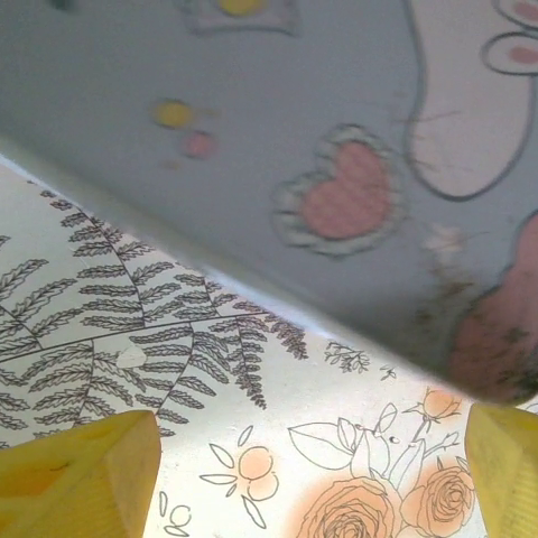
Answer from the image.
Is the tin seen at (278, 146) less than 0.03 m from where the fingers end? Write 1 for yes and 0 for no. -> 0
